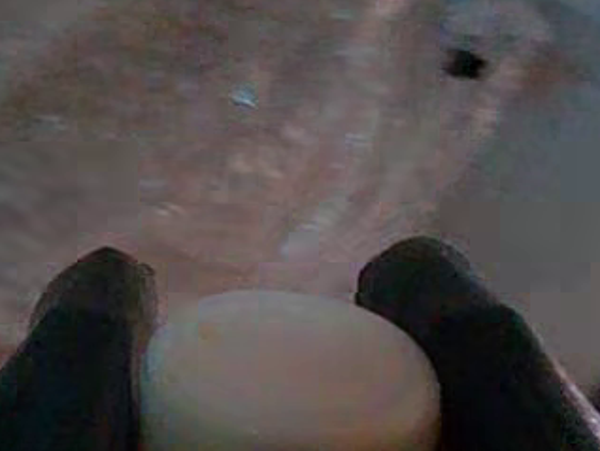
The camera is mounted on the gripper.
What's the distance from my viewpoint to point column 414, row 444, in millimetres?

67 millimetres

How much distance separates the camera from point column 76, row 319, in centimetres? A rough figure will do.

7 centimetres

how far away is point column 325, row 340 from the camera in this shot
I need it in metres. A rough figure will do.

0.08 metres

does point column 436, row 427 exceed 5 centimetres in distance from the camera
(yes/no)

yes

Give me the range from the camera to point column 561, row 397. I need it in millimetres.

70 millimetres

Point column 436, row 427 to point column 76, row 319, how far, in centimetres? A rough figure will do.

4 centimetres

